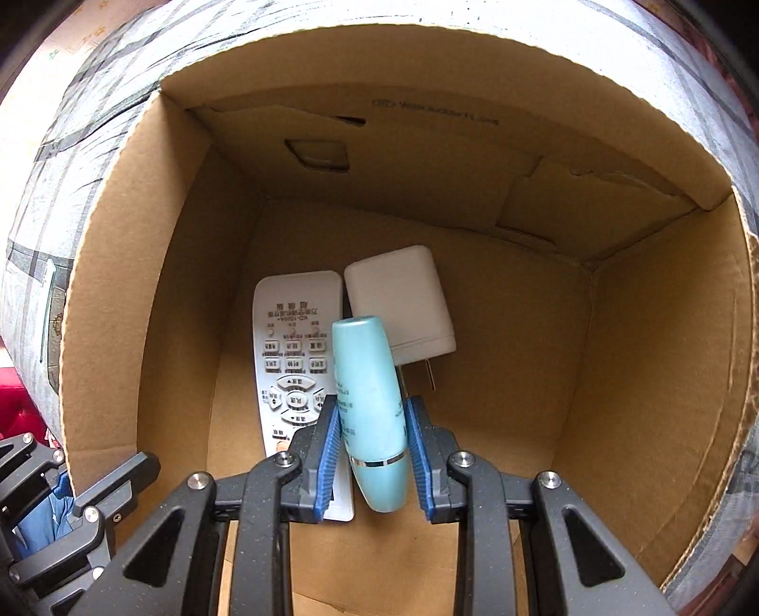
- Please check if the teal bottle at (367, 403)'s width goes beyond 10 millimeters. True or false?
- True.
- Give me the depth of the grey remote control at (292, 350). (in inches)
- Around 5.3 inches.
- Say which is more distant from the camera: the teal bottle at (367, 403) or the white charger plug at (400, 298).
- It's the white charger plug.
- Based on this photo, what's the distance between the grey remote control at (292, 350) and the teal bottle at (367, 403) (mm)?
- It comes to 52 millimeters.
